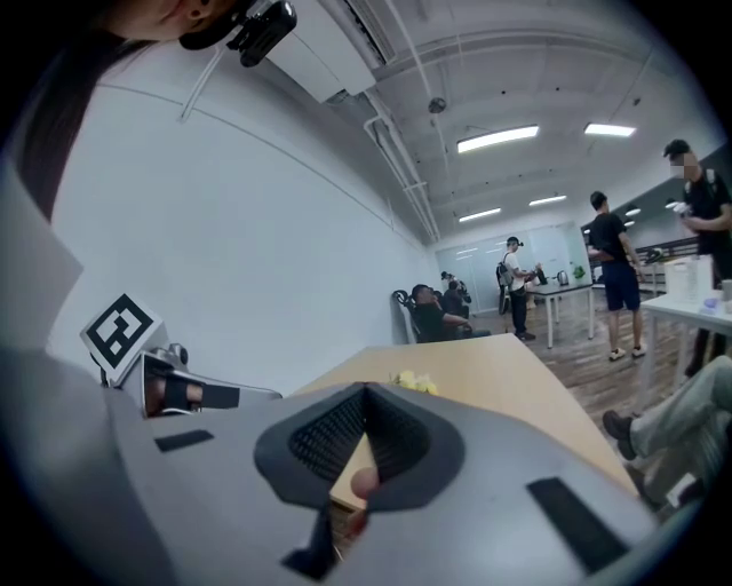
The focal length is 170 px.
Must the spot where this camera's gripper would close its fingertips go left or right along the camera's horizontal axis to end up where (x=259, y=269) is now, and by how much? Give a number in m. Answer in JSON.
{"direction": "left", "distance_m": 0.482}

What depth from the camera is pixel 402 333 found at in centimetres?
202.9

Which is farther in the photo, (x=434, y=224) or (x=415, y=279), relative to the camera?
(x=434, y=224)

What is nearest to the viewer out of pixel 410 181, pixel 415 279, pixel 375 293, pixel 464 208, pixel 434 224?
pixel 375 293

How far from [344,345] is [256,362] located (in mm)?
592

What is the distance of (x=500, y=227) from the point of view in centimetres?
407.5

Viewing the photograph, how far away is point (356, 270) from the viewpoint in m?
1.415

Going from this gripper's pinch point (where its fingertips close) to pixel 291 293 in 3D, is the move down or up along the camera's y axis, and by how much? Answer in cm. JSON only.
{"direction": "up", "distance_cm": 6.5}

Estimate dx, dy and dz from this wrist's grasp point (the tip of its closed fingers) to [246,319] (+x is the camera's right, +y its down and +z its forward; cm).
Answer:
(-48.5, 4.5, 51.0)

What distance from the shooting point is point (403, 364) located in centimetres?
82.3

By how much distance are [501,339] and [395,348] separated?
64.6 centimetres

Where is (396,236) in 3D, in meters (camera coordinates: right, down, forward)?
(0.455, -0.930, 2.588)

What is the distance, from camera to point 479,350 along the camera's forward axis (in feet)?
2.452

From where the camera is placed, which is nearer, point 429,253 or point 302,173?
point 302,173

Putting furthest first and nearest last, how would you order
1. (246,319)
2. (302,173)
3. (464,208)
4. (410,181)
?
1. (464,208)
2. (410,181)
3. (302,173)
4. (246,319)

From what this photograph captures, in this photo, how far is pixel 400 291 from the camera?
198.6cm

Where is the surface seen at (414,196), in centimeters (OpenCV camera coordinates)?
(79.8, -167.6, 261.1)

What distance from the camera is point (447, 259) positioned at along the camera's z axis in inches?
193.48

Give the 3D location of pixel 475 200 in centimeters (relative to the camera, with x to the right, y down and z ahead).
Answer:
(320.4, -282.1, 424.5)

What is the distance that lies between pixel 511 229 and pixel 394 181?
3732 millimetres

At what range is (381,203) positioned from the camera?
7.563 ft

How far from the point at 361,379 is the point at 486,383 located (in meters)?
0.508

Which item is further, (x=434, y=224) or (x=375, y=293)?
(x=434, y=224)

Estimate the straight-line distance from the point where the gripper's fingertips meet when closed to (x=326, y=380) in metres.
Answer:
0.804

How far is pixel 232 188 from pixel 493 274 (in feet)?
18.280

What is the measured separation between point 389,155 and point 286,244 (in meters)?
1.749

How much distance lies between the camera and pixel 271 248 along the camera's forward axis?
0.772 metres
